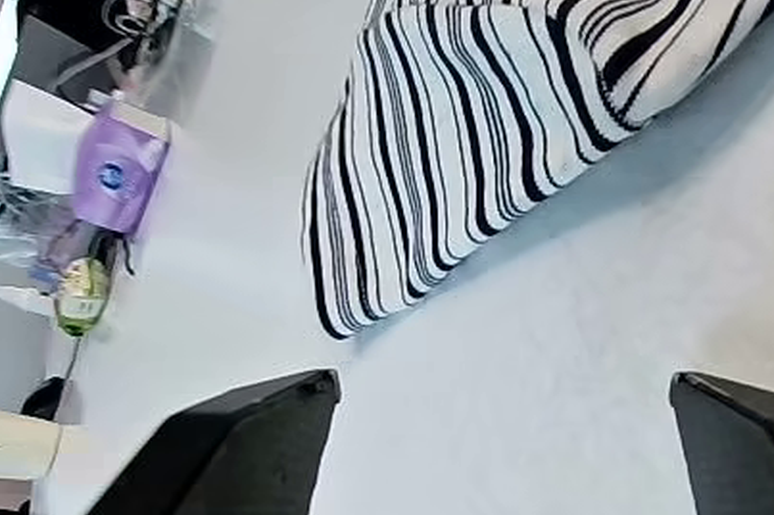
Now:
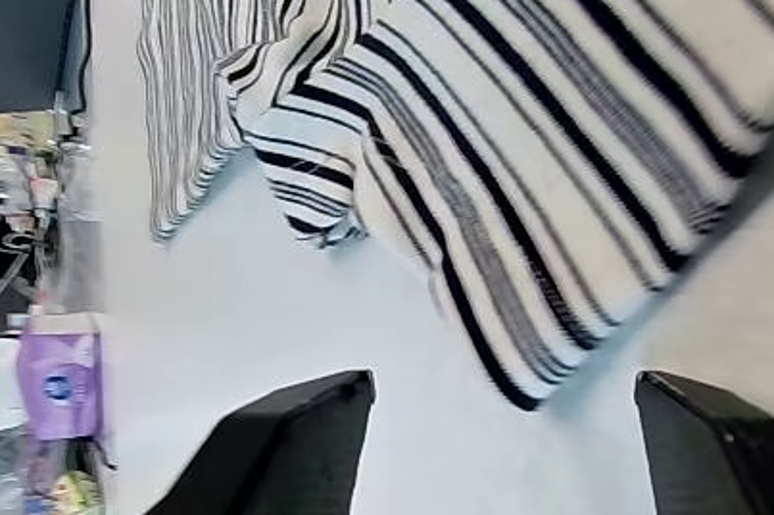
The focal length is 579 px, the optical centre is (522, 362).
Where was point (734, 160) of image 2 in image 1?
moved
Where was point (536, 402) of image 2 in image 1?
moved
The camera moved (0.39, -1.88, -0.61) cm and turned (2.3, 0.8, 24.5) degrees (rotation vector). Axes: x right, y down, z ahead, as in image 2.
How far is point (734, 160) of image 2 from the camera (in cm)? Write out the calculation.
In image 1: it moved, so can't triangulate
Depth by eye ~ 8.4 cm
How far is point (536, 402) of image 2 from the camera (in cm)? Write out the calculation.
In image 1: it moved, so can't triangulate
Depth by eye ~ 11.9 cm
